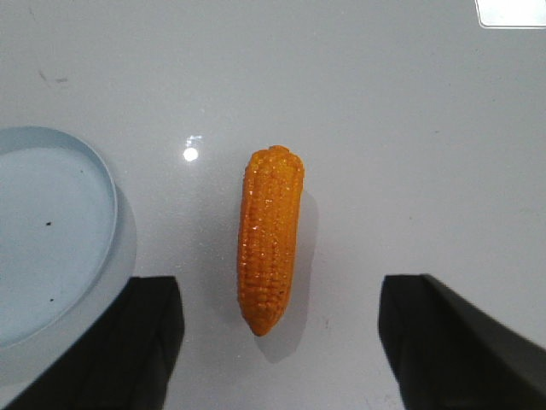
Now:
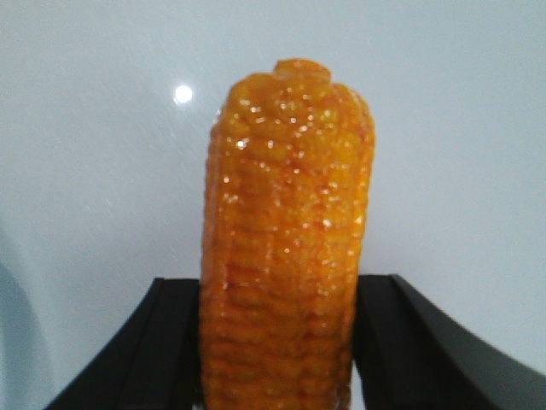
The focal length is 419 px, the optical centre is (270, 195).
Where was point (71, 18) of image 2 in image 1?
[132, 51]
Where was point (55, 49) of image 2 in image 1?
[124, 67]
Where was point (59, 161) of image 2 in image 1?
[131, 122]
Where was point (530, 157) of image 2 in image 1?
[385, 100]
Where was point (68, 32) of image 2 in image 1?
[131, 57]
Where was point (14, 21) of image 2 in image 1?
[101, 54]
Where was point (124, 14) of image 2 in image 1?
[161, 47]
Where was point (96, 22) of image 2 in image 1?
[146, 52]
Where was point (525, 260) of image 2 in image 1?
[384, 150]
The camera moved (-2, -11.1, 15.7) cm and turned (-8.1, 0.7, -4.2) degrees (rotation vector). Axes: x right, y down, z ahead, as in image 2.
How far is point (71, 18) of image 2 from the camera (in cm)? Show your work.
Same point in image 1: (132, 51)
Lens distortion: small
With the camera's turn undone = (132, 51) rotated by (8.1, -0.7, 4.2) degrees = (131, -31)
Parallax in x = 131 - 71 = 60 px
Pixels from centre = 131 - 270 = -139 px
Depth = (focal length · move right - pixels from centre · move ahead) / parallax = (419 · (-2) - (-139) · 15.7) / 60 = (-838 - (-2182.3)) / 60 = 1344.3 / 60 = 22.4 cm
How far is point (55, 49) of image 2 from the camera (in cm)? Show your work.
Same point in image 1: (124, 67)
Lens distortion: small
With the camera's turn undone = (124, 67) rotated by (8.1, -0.7, 4.2) degrees = (122, -13)
Parallax in x = 122 - 55 = 67 px
Pixels from centre = 122 - 270 = -148 px
Depth = (focal length · move right - pixels from centre · move ahead) / parallax = (419 · (-2) - (-148) · 15.7) / 67 = (-838 - (-2323.6)) / 67 = 1485.6 / 67 = 22.2 cm
